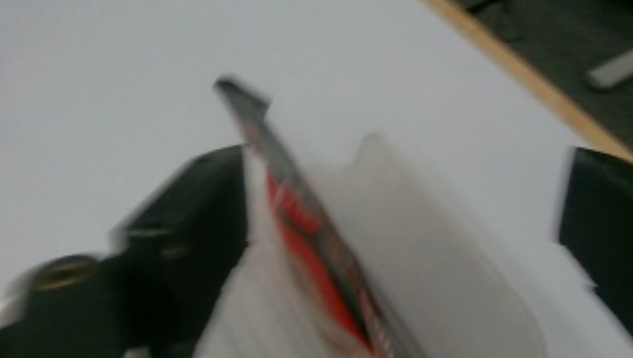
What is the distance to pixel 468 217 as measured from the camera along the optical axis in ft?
0.93

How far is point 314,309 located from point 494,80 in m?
0.24

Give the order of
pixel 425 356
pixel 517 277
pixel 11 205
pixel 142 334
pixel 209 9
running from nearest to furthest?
1. pixel 142 334
2. pixel 425 356
3. pixel 517 277
4. pixel 11 205
5. pixel 209 9

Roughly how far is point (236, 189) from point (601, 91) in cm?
143.5

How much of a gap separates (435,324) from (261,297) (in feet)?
0.32

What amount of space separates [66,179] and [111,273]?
262 millimetres

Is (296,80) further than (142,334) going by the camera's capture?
Yes

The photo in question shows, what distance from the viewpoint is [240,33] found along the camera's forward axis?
374 mm

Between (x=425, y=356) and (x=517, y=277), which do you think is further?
(x=517, y=277)

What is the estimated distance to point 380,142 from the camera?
315 mm

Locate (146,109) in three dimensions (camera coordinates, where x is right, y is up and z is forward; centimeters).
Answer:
(-12.0, 5.0, 32.7)

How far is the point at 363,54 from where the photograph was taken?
0.36m

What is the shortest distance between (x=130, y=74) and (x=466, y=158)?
0.26m

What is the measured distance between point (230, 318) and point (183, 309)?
18.7cm

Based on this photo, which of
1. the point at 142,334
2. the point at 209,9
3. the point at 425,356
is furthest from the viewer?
the point at 209,9

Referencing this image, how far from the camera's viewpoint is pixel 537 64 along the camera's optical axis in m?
1.27

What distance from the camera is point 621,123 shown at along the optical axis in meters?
1.16

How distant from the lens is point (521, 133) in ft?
1.06

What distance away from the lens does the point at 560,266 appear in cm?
26.5

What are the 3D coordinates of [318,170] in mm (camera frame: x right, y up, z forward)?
(2, 6, 300)

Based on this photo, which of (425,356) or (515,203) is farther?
(515,203)

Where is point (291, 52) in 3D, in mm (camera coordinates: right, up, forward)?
(-19, 104, 364)

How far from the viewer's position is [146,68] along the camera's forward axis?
0.35 metres
